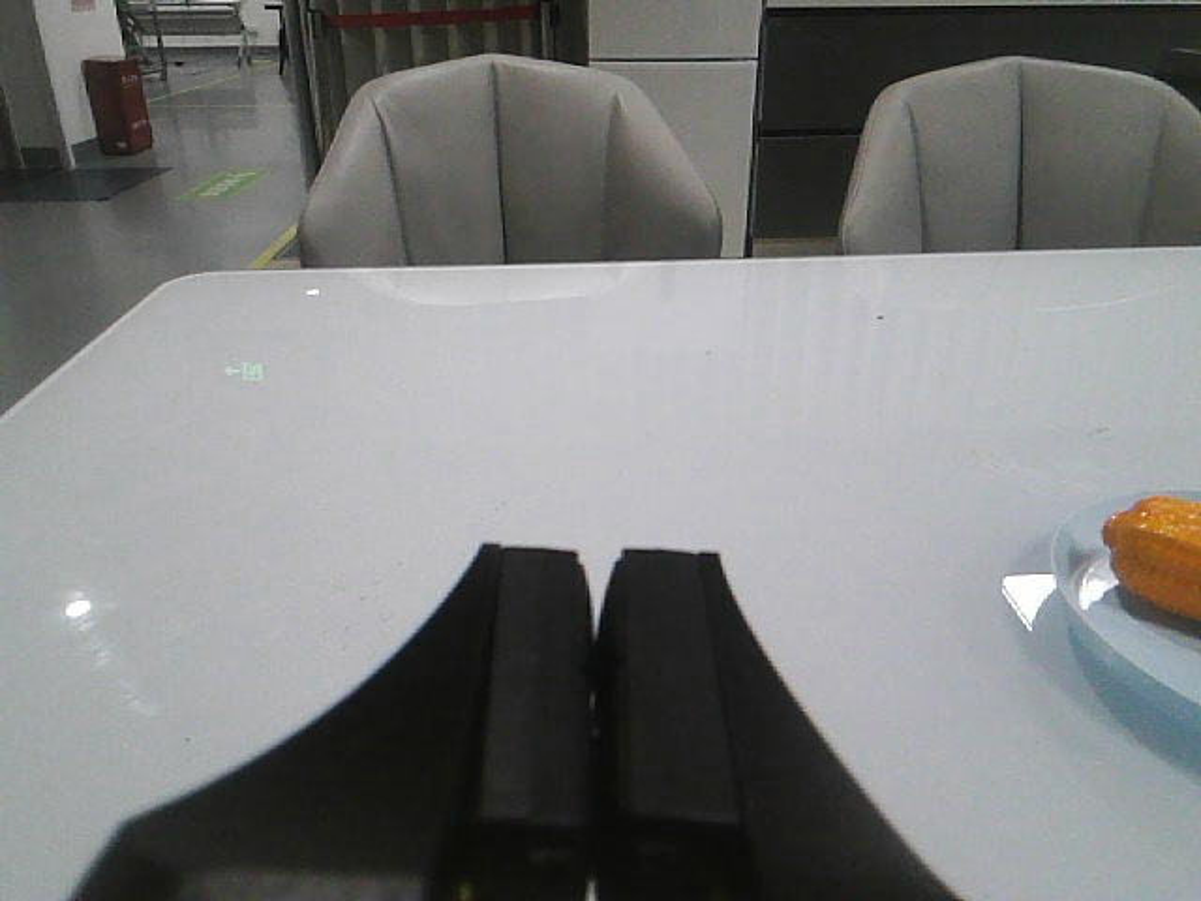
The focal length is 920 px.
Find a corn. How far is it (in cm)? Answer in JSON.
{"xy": [1153, 539], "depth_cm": 39.0}
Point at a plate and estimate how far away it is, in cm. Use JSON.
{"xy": [1145, 646], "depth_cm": 38.4}
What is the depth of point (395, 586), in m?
0.42
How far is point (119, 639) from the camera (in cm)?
39.3
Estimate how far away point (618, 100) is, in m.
1.15
